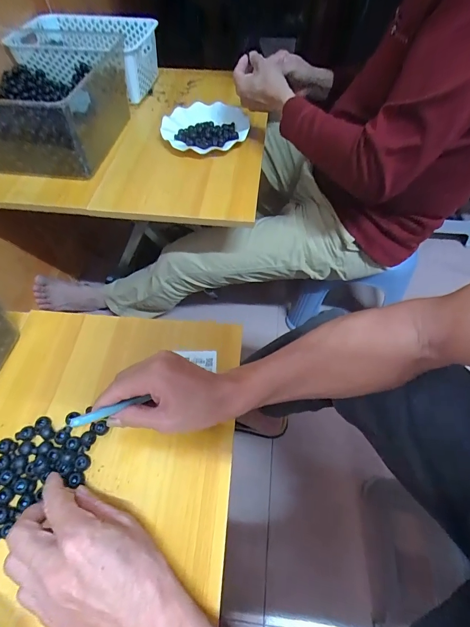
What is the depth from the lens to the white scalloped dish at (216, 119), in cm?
65.8
